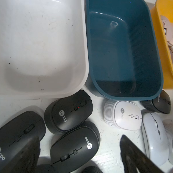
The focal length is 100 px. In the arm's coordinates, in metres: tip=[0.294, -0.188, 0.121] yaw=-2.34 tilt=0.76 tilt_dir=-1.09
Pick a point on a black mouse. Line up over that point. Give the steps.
Black mouse: pixel (75, 149)
Spot straight below the gripper: (66, 126)
Offset right in the picture ≈ 0.016 m
Offset up in the picture ≈ -0.035 m
Picture right, in the arm's axes = (cos(yaw), sin(yaw)) = (cos(-2.34), sin(-2.34)) = (-0.696, -0.718)
Picture up, in the arm's axes = (-sin(yaw), cos(yaw)) = (0.718, -0.696)
Move = offset right * picture right + offset up * picture up = 0.016 * (-0.696, -0.718) + (-0.035) * (0.718, -0.696) = (-0.036, 0.013) m
Target = tip + move = (0.294, -0.188) + (-0.036, 0.013) = (0.258, -0.175) m
Length of the move = sqrt((-0.036)^2 + 0.013^2) = 0.038 m
Lined up before moving (within 0.02 m)? 0.038 >= 0.02, so no
